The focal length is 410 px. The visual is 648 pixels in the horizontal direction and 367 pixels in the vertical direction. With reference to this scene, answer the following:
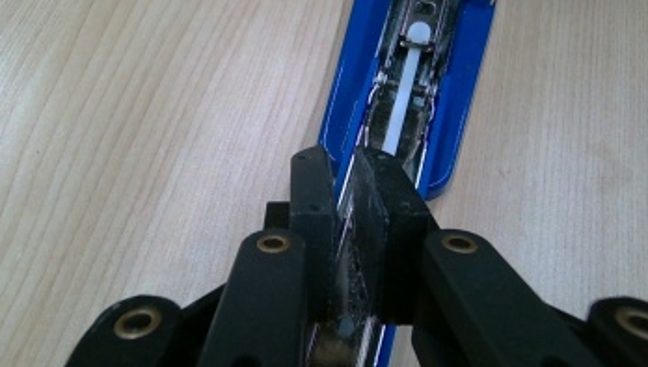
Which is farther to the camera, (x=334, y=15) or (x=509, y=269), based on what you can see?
(x=334, y=15)

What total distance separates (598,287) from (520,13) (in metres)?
0.115

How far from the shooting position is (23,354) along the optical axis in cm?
12.7

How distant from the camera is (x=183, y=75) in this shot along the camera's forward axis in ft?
0.539

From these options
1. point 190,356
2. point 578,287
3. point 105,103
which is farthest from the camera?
point 105,103

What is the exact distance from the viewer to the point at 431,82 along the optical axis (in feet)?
0.427

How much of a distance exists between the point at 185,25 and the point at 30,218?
0.329ft

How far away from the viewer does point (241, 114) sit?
158mm

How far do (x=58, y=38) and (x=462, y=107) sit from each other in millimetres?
173

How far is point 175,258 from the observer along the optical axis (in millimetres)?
139

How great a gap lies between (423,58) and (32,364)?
16.1 centimetres

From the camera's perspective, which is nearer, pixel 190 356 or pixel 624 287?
pixel 190 356

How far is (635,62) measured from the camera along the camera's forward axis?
6.70 inches

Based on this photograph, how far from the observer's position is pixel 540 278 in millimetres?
139

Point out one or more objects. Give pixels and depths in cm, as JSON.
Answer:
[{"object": "stapler", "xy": [459, 92], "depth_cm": 14.9}]

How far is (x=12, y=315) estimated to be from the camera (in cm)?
13.1

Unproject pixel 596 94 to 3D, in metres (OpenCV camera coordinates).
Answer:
(0.107, -0.035, 0.164)

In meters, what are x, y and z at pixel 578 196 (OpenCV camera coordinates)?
(0.091, 0.005, 0.150)
